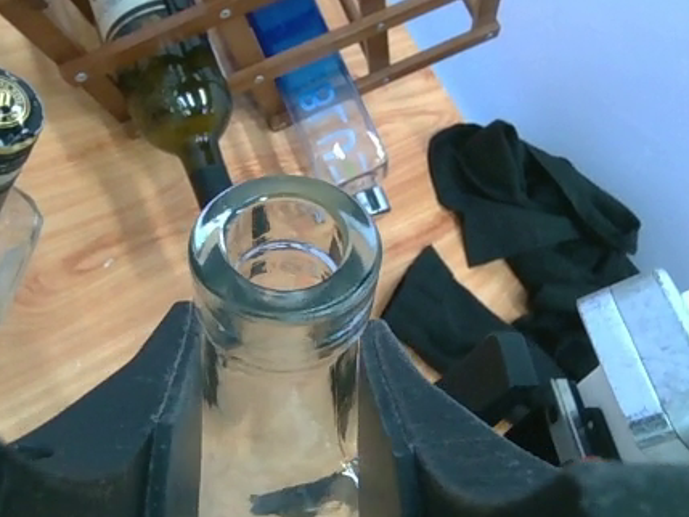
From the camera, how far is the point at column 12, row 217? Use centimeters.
about 26.0 cm

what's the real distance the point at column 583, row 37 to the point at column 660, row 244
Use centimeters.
about 26.1 cm

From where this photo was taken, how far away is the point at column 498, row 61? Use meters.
about 0.892 m

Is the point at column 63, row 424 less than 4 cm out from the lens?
no

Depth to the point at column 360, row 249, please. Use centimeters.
about 11.2 cm

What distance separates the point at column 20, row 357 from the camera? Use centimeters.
about 43.3 cm

